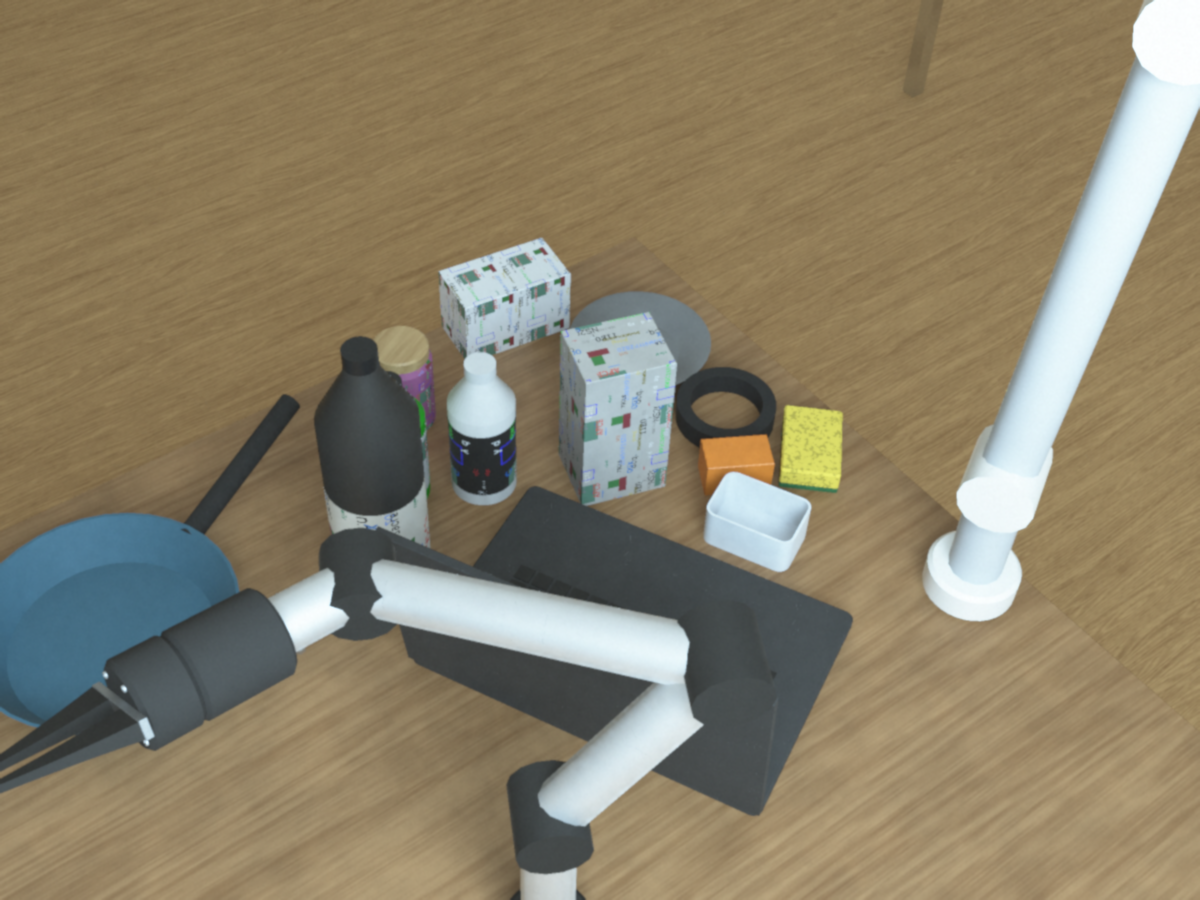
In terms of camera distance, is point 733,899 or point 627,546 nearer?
point 733,899

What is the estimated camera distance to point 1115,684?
1.413 m

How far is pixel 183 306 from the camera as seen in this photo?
2881 mm

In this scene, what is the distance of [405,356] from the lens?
151.6 cm

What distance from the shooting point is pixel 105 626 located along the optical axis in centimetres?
141.5

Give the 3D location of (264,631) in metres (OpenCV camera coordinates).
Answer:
(-0.222, 0.120, 1.020)

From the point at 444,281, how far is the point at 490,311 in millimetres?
60

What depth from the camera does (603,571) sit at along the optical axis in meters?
1.466

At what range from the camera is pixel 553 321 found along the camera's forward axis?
1.687 meters

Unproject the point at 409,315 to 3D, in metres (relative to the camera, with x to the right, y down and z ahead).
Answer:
(-0.357, -0.252, 2.884)

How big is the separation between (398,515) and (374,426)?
0.106 m

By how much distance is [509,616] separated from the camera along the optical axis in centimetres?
101.7

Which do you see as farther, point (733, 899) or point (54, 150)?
point (54, 150)

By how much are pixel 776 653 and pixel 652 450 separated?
237 mm

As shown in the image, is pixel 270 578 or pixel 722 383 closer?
pixel 270 578

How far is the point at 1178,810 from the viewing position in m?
1.327

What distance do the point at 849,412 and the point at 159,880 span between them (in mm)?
1750
